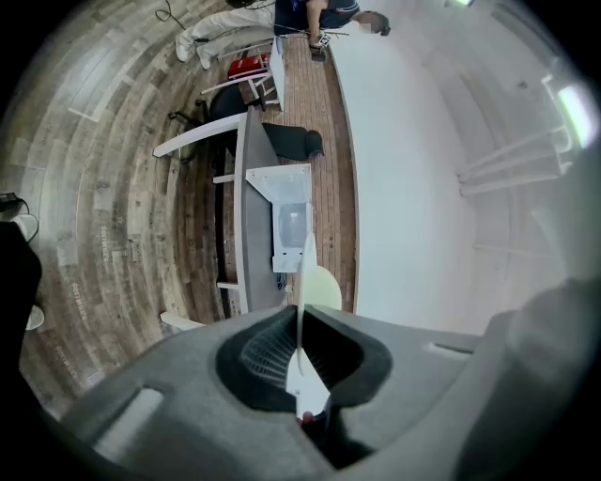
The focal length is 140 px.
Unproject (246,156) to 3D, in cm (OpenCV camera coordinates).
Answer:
(-23.2, -35.2, 53.2)

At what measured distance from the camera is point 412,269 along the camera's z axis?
1.17 meters

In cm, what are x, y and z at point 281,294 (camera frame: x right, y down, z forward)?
(-15.9, 44.7, 108.8)

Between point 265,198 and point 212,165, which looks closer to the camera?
point 265,198

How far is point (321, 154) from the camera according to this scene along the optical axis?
121.6cm

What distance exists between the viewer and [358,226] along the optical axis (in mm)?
1210

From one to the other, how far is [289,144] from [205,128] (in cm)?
74.1

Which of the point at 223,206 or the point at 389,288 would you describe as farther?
the point at 223,206

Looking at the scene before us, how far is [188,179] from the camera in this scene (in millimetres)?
993

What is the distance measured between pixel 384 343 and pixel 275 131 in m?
1.51

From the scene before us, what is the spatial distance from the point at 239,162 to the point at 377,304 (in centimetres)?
155.3

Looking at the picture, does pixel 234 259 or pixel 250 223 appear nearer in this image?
pixel 250 223

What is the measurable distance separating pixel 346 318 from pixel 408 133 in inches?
75.60

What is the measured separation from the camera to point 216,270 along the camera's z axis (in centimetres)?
138.2

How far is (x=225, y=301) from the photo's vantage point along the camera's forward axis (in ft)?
4.64

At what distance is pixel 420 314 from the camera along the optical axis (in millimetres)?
1179

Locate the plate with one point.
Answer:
[324,289]

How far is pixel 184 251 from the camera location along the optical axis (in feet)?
3.23
